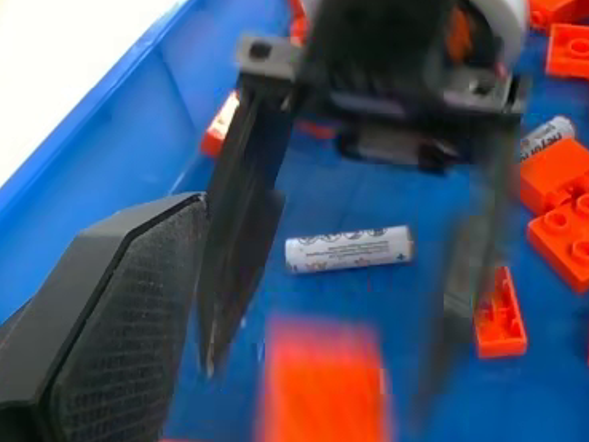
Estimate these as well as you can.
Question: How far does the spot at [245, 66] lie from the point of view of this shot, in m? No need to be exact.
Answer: 0.17 meters.

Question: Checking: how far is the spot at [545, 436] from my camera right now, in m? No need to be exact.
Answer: 0.18 meters.

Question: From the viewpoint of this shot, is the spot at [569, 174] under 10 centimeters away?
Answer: No.

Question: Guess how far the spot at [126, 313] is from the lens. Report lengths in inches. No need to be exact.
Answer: 3 inches.

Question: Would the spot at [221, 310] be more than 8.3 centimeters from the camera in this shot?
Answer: Yes.

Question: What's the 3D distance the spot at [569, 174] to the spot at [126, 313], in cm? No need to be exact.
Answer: 20 centimeters.

